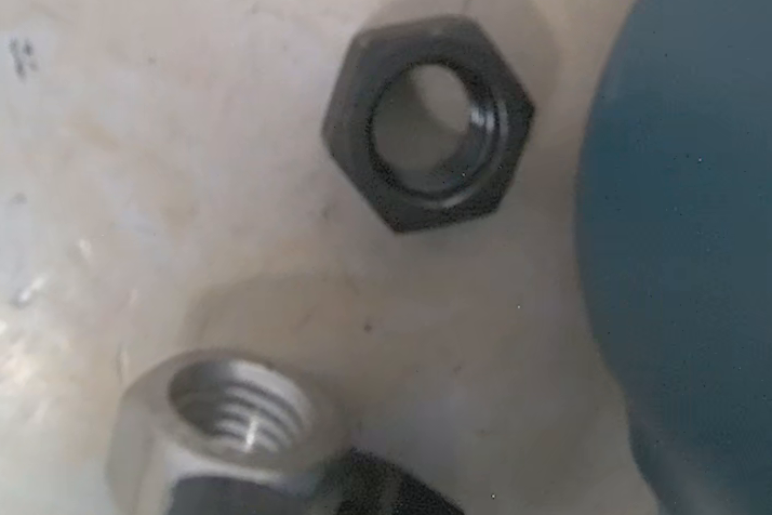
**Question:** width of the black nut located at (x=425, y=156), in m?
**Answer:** 0.024 metres

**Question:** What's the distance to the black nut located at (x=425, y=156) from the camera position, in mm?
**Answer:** 90 millimetres

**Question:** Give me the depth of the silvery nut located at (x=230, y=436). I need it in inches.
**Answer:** 3.2 inches

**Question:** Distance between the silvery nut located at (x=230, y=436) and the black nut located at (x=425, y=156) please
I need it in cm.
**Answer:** 3.8 centimetres

